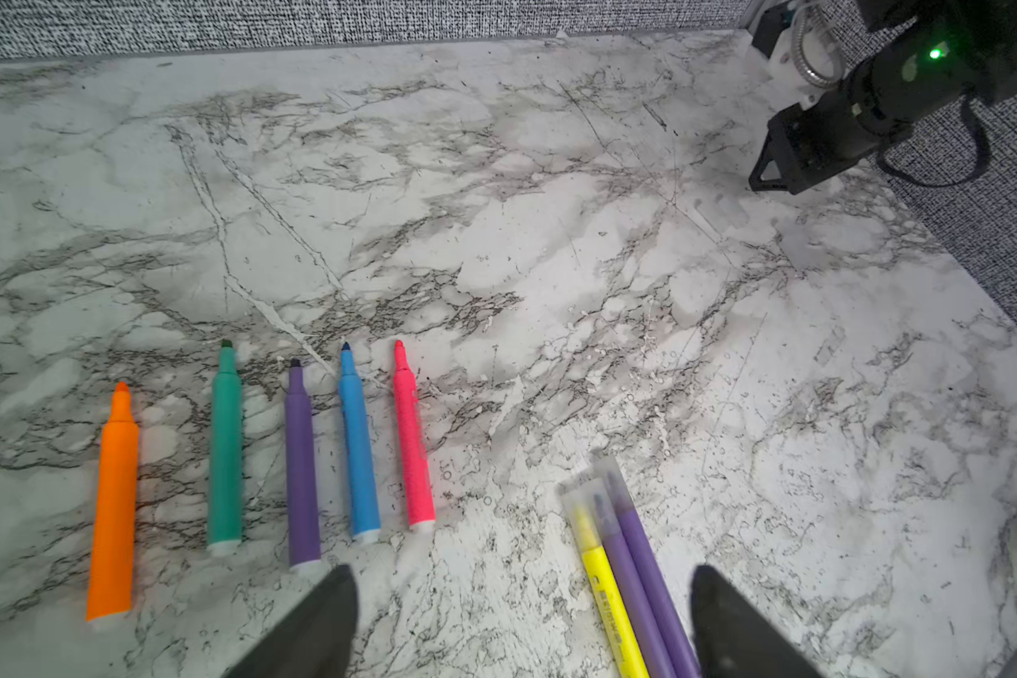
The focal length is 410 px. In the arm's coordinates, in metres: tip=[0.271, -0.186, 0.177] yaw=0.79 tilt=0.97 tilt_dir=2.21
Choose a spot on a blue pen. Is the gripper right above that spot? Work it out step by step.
Blue pen: pixel (362, 484)
Spot straight below the gripper: (459, 582)
Error right in the picture ~ -0.061 m
Error up in the picture ~ 0.048 m
Picture right, in the arm's axes = (cos(yaw), sin(yaw)) = (cos(0.79), sin(0.79)) = (0.704, 0.710)
Picture up, in the arm's axes = (-sin(yaw), cos(yaw)) = (-0.710, 0.704)
Move = error right * picture right + error up * picture up = -0.061 * (0.704, 0.710) + 0.048 * (-0.710, 0.704) = (-0.077, -0.010) m
Goal = tip + move = (0.271, -0.186) + (-0.077, -0.010) = (0.194, -0.196) m
Distance to move = sqrt((-0.077)**2 + (-0.010)**2) = 0.078 m
Lined up (within 0.02 m)? 0.078 >= 0.02, so no
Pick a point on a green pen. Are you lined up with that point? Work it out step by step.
Green pen: pixel (225, 529)
Spot straight below the gripper: (459, 582)
Error right in the picture ~ -0.126 m
Error up in the picture ~ 0.024 m
Picture right, in the arm's axes = (cos(yaw), sin(yaw)) = (cos(0.79), sin(0.79)) = (0.704, 0.710)
Picture up, in the arm's axes = (-sin(yaw), cos(yaw)) = (-0.710, 0.704)
Move = error right * picture right + error up * picture up = -0.126 * (0.704, 0.710) + 0.024 * (-0.710, 0.704) = (-0.106, -0.073) m
Goal = tip + move = (0.271, -0.186) + (-0.106, -0.073) = (0.165, -0.259) m
Distance to move = sqrt((-0.106)**2 + (-0.073)**2) = 0.129 m
Lined up (within 0.02 m)? 0.129 >= 0.02, so no
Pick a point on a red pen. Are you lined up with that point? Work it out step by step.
Red pen: pixel (415, 466)
Spot straight below the gripper: (459, 582)
Error right in the picture ~ -0.031 m
Error up in the picture ~ 0.060 m
Picture right, in the arm's axes = (cos(yaw), sin(yaw)) = (cos(0.79), sin(0.79)) = (0.704, 0.710)
Picture up, in the arm's axes = (-sin(yaw), cos(yaw)) = (-0.710, 0.704)
Move = error right * picture right + error up * picture up = -0.031 * (0.704, 0.710) + 0.060 * (-0.710, 0.704) = (-0.064, 0.020) m
Goal = tip + move = (0.271, -0.186) + (-0.064, 0.020) = (0.207, -0.166) m
Distance to move = sqrt((-0.064)**2 + 0.020**2) = 0.067 m
Lined up (within 0.02 m)? 0.067 >= 0.02, so no
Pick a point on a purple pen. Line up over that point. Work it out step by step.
Purple pen: pixel (298, 411)
Spot straight below the gripper: (459, 582)
Error right in the picture ~ -0.106 m
Error up in the picture ~ 0.088 m
Picture right, in the arm's axes = (cos(yaw), sin(yaw)) = (cos(0.79), sin(0.79)) = (0.704, 0.710)
Picture up, in the arm's axes = (-sin(yaw), cos(yaw)) = (-0.710, 0.704)
Move = error right * picture right + error up * picture up = -0.106 * (0.704, 0.710) + 0.088 * (-0.710, 0.704) = (-0.137, -0.013) m
Goal = tip + move = (0.271, -0.186) + (-0.137, -0.013) = (0.134, -0.199) m
Distance to move = sqrt((-0.137)**2 + (-0.013)**2) = 0.138 m
Lined up already (within 0.02 m)? 0.138 >= 0.02, so no
